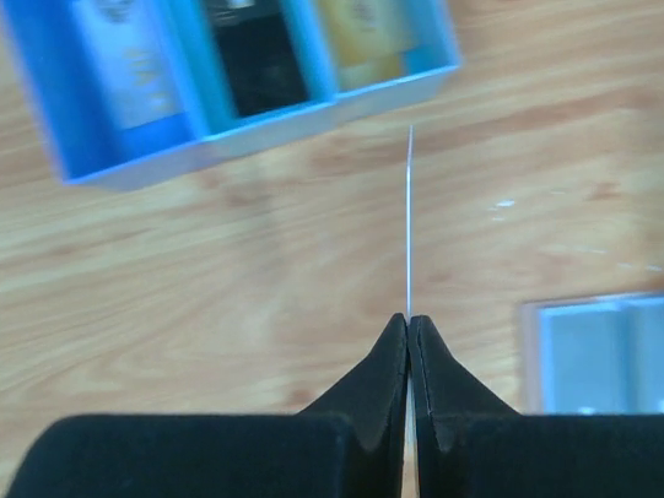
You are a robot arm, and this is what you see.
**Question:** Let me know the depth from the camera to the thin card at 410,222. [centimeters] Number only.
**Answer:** 37.1

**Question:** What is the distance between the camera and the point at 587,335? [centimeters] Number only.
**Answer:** 35.9

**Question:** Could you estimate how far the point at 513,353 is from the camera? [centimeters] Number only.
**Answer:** 37.0

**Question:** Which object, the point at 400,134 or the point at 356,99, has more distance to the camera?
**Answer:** point at 400,134

